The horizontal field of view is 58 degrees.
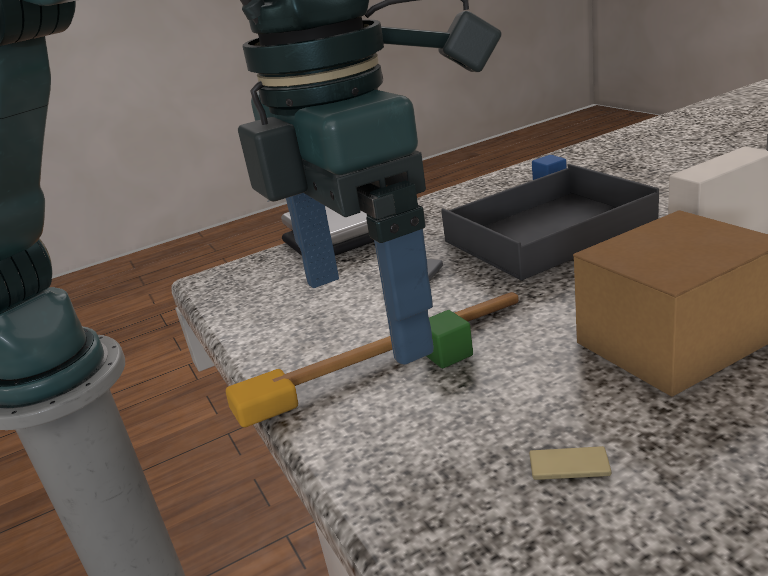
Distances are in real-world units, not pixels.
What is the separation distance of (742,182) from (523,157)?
356.6 cm

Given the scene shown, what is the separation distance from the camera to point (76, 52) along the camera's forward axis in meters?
3.386

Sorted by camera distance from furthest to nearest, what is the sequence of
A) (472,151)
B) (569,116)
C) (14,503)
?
1. (569,116)
2. (472,151)
3. (14,503)

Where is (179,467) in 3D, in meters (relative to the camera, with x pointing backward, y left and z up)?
(-2.099, 0.618, -0.543)

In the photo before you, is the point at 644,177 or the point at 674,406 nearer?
the point at 674,406

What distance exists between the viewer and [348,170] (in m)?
0.321

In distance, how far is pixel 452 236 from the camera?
3.122 feet

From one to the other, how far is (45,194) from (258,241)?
3.586 feet

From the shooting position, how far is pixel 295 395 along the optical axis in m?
0.670

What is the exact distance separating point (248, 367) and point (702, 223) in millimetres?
488

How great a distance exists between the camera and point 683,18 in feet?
13.652

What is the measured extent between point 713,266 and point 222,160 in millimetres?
3588

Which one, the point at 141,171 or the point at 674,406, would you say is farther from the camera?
the point at 141,171

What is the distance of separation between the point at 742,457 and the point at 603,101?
4.843m

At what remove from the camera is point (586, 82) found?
195.10 inches

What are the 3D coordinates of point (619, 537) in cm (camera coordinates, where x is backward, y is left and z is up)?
(-48.3, -16.4, -17.4)

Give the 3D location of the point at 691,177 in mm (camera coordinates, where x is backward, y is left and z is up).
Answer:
(-728, -323, 116)

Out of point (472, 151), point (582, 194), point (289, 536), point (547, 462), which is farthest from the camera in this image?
point (472, 151)

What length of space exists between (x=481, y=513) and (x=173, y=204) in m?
3.614

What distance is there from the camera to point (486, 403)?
63.9cm

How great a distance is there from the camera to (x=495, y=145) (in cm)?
452.2

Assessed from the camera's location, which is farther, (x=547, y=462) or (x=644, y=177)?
(x=644, y=177)

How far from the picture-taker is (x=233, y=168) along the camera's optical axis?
394.9 centimetres
